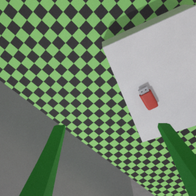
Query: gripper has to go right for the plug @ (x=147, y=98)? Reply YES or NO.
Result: YES.
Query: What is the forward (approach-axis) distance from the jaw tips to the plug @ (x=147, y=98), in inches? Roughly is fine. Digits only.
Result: 5
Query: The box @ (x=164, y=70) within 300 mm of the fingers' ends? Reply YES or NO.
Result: YES.
